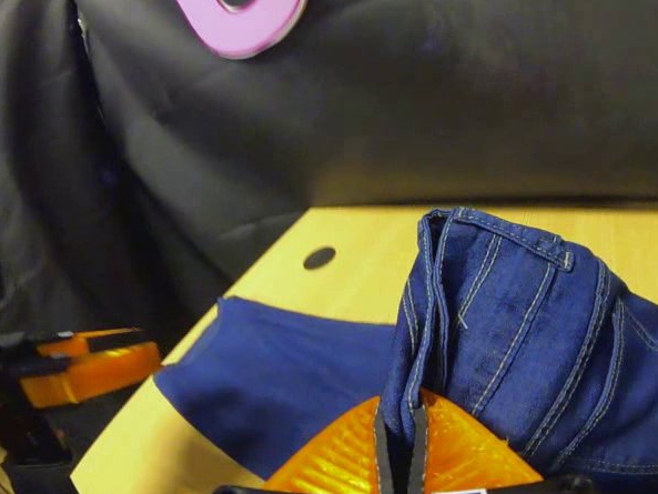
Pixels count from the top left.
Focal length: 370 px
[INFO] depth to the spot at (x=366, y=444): 97 mm
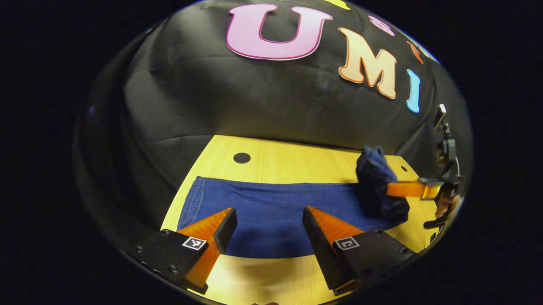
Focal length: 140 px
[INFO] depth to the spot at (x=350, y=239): 62 mm
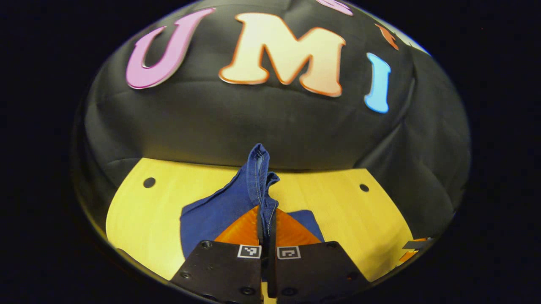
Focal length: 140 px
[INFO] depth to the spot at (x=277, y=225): 98 mm
